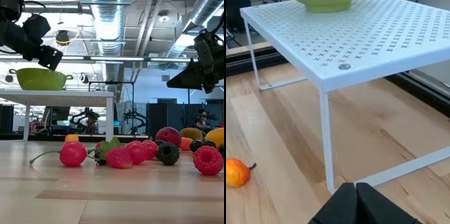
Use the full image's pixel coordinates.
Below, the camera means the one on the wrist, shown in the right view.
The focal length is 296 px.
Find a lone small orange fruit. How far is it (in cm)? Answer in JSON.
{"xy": [233, 172], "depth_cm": 32.5}
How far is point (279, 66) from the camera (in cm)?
62.4
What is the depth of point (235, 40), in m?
2.950
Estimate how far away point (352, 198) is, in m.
0.089
